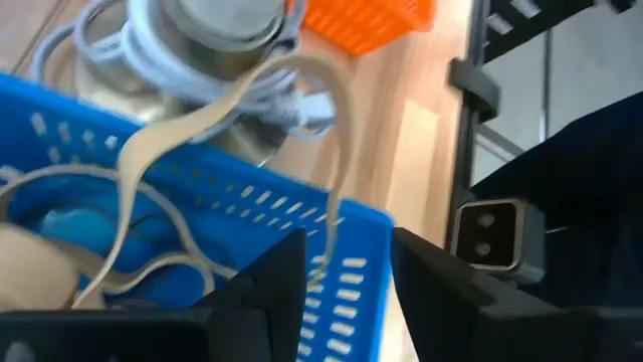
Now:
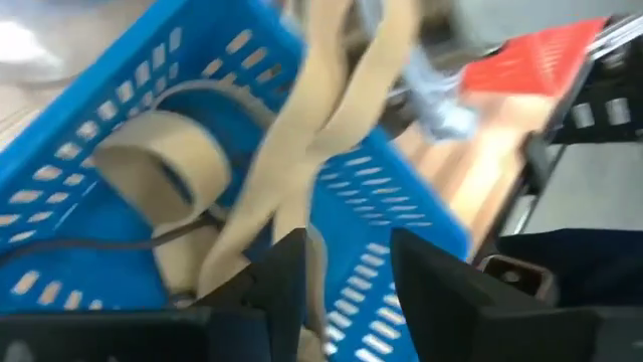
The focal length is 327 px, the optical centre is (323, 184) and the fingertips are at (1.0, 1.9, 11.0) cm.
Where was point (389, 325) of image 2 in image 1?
[345, 322]
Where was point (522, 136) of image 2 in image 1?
[447, 70]
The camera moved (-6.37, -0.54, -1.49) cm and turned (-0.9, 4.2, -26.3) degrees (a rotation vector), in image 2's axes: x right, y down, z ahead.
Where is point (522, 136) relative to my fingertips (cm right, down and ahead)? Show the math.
Same point in image 1: (447, 70)
Lens distortion: small
Without the rotation = (447, 70) rotated by (0.9, -4.2, 26.3) degrees = (459, 128)
Parallax in x = 459 − 522 = -63 px
Pixels from centre = 459 − 323 = 136 px
Depth = (focal length × move right − pixels from centre × move ahead) ÷ parallax = (327 × (-6.37) − 136 × (-1.49)) ÷ (-63) = (-2082.99 − (-202.64)) ÷ (-63) = -1880.35 ÷ (-63) = 29.8 cm
Right of the camera ≈ 18.4 cm
Down from the camera ≈ -4.4 cm
From the fingertips = (right, down, depth) − fingertips = (18.4, -4.4, 29.8) − (1.0, 1.9, 11.0) = (17.4, -6.3, 18.8) cm
If I closed now, would that point be between the fingertips? no
